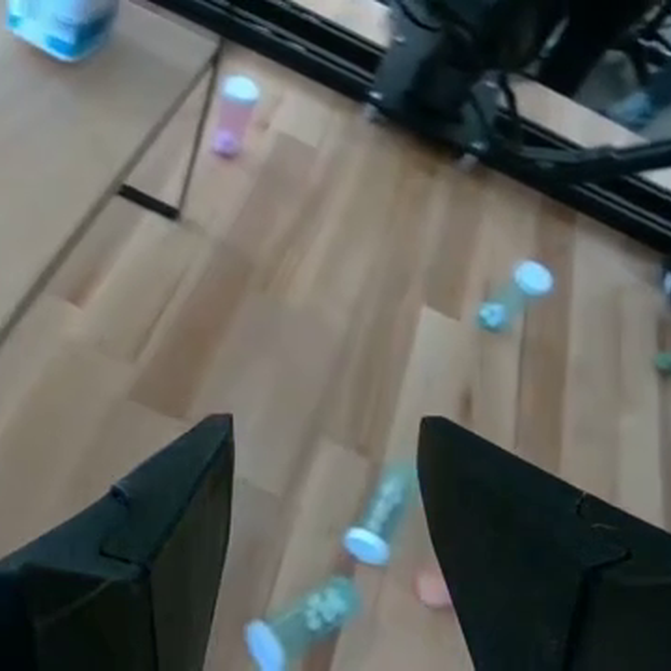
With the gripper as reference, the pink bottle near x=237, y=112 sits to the left.
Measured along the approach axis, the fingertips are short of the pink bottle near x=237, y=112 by 0.399 m.
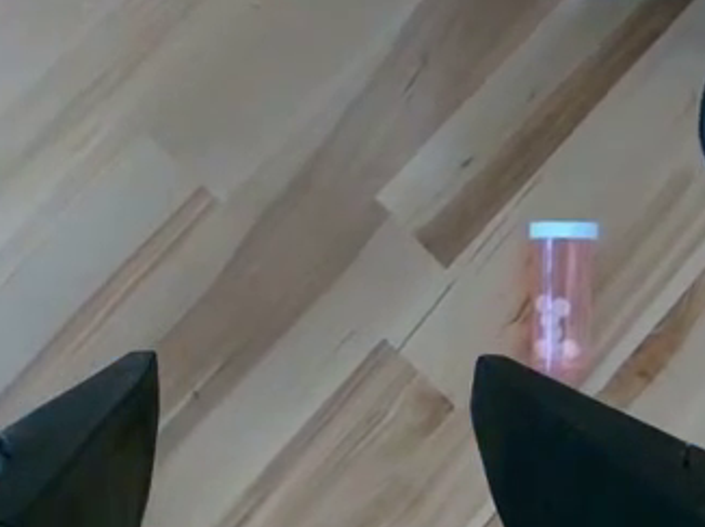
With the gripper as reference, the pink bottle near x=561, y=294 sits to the right.
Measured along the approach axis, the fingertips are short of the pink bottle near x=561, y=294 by 0.181 m.
